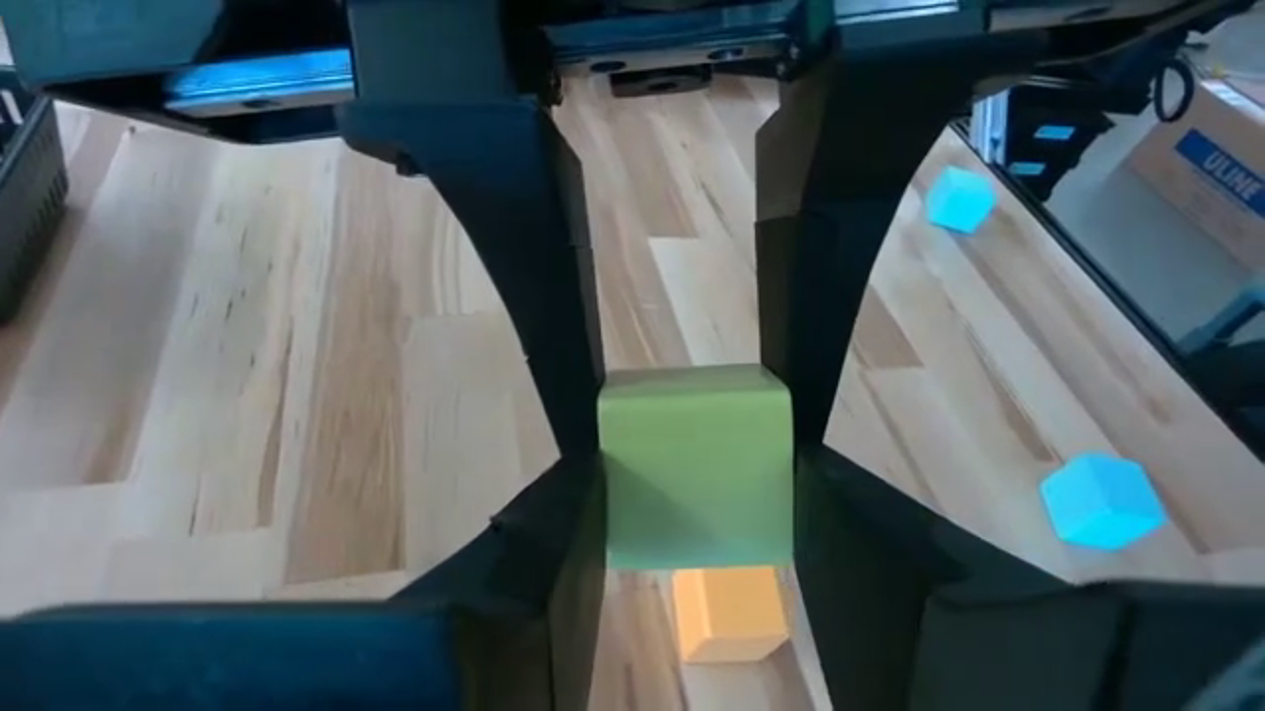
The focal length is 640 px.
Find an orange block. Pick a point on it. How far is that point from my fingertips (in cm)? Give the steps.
Where the fingertips would meet: at (696, 473), depth ~ 11.0 cm
Orange block: at (726, 599), depth ~ 20.6 cm
Forward = object depth - fingertip depth = 20.6 - 11.0 = 9.6 cm
Right of the fingertips ~ 1.9 cm
Down from the fingertips ~ 5.8 cm
Straight-line distance = sqrt(forward**2 + right**2 + down**2) = sqrt(9.6**2 + 1.9**2 + 5.8**2) = 11.4 cm
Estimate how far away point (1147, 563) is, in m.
0.290
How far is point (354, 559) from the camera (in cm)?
21.8
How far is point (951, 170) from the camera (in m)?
0.437
